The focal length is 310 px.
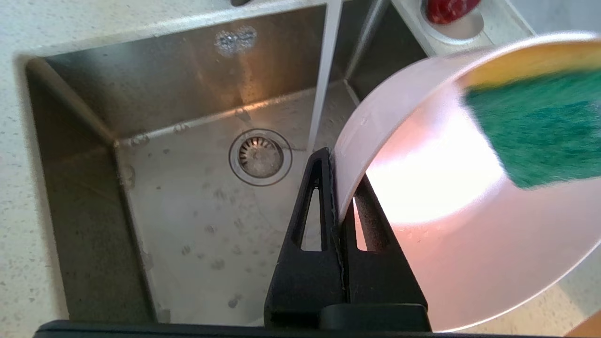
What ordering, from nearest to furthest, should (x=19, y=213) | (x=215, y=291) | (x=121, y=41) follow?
(x=19, y=213) < (x=121, y=41) < (x=215, y=291)

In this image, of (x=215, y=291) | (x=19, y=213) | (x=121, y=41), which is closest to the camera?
(x=19, y=213)

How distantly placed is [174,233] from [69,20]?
32.5 cm

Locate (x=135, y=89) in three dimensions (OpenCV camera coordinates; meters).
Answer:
(-0.244, -0.122, 0.445)

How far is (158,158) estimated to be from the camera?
0.55 metres

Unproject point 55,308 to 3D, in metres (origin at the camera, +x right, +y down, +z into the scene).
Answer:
(-0.208, 0.115, 0.254)

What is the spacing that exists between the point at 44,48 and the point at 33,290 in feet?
0.86

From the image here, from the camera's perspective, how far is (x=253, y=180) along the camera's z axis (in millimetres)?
557

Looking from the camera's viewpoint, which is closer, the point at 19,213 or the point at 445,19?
the point at 19,213

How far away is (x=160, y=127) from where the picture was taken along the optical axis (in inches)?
21.61

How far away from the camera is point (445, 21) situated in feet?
1.47

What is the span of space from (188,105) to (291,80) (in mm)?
194

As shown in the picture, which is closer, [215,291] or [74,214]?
[74,214]

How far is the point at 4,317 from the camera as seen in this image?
246 millimetres

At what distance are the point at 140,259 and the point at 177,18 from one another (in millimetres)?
364

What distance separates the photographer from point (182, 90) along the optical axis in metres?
0.49

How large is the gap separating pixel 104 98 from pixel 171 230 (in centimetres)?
22.7

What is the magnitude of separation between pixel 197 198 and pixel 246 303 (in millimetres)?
196

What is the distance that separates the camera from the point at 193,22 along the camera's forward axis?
384 millimetres

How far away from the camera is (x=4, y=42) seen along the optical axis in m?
0.34

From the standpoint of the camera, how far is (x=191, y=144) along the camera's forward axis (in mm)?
563

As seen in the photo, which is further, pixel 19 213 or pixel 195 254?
pixel 195 254

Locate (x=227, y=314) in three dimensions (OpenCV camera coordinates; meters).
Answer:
(-0.113, 0.219, 0.465)
